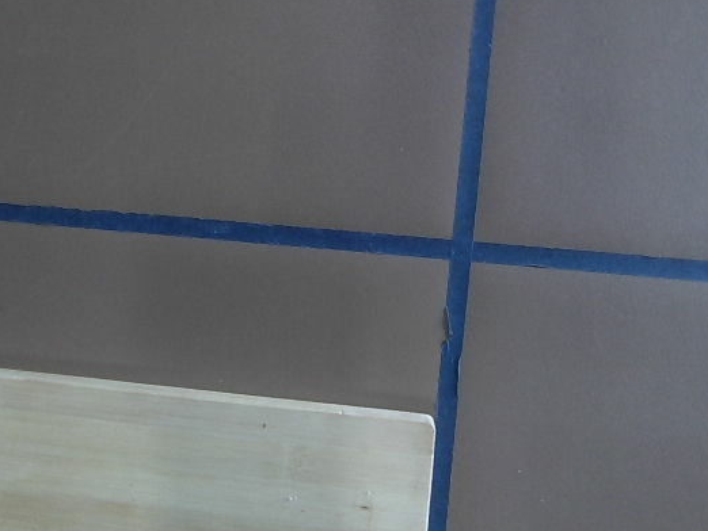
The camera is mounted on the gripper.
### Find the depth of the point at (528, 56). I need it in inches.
Looks like 11.9 inches.

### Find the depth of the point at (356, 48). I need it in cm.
It's about 30.9 centimetres away.

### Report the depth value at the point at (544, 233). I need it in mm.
304 millimetres.

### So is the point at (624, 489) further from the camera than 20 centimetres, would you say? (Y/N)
Y

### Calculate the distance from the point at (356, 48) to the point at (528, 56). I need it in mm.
Close to 85 millimetres.

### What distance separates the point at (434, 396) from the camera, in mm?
It's roughly 310 millimetres from the lens.

